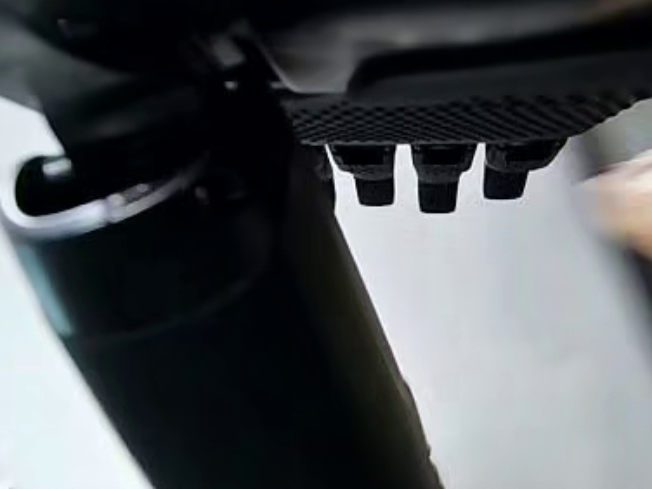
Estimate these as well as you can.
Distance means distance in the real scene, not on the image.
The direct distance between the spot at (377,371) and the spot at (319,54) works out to 0.036 m.
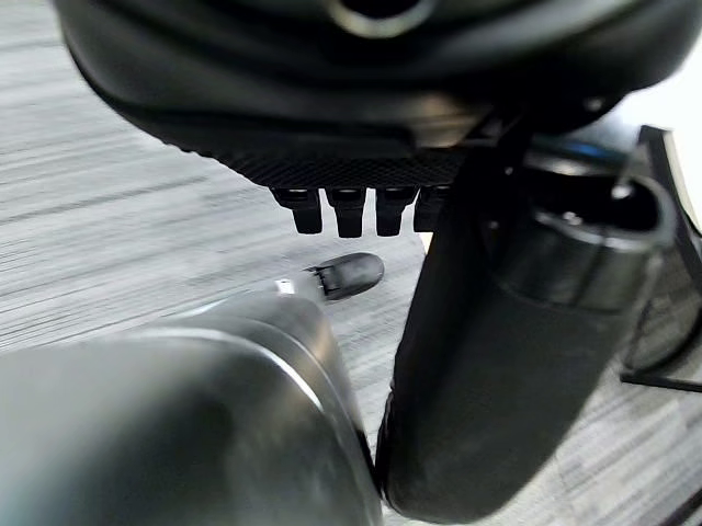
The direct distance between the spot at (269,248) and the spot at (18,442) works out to 0.521 m.
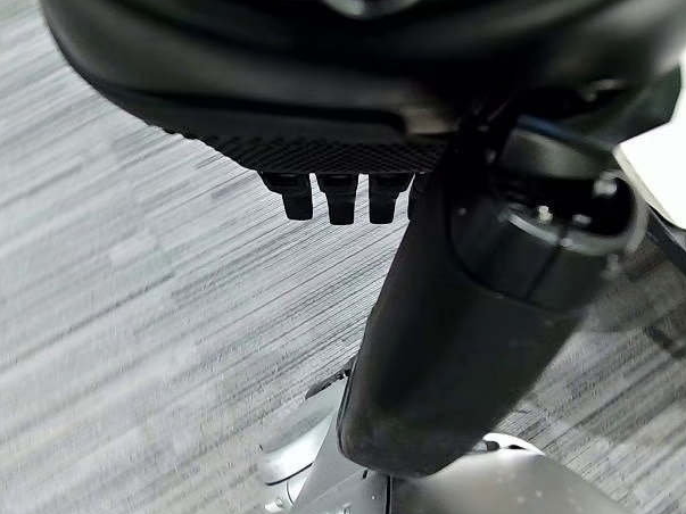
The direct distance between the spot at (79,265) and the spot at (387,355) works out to 0.775 m.
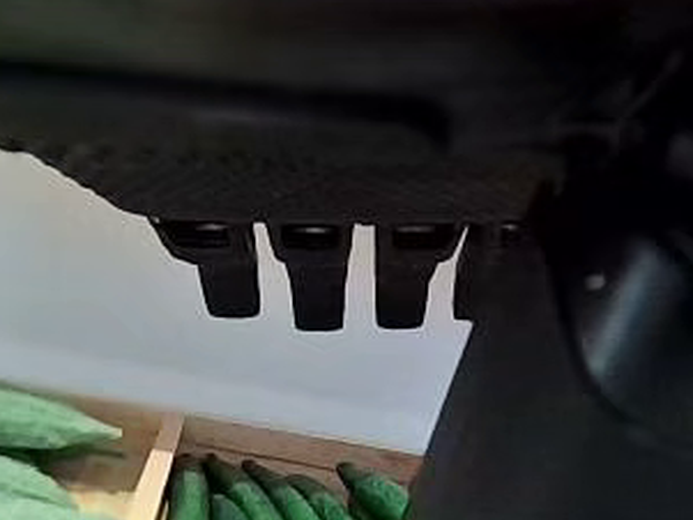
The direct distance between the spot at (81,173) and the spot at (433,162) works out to 0.039 m.
